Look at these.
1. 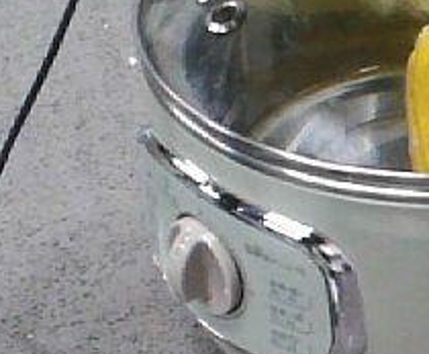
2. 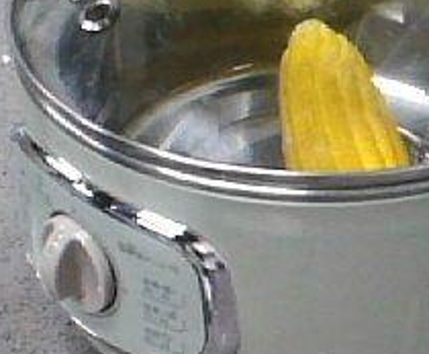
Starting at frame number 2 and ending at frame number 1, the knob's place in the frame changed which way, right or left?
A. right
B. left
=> A
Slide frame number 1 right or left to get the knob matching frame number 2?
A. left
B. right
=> A
